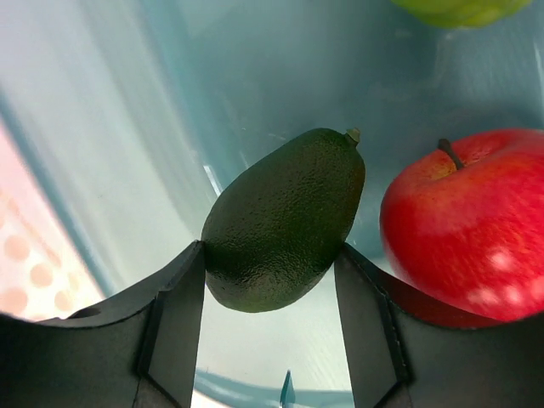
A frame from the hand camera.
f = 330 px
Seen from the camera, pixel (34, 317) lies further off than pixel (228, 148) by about 15.5 centimeters.
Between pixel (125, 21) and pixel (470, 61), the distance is 19.1 centimeters.
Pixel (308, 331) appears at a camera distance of 24.2 centimeters.
